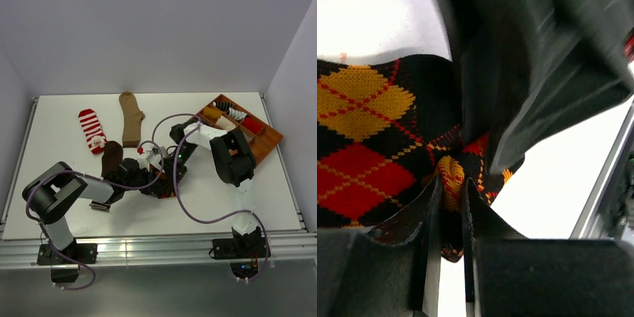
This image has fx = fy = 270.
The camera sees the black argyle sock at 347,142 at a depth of 12.4 centimetres.
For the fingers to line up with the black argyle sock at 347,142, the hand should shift 4.7 centimetres left.
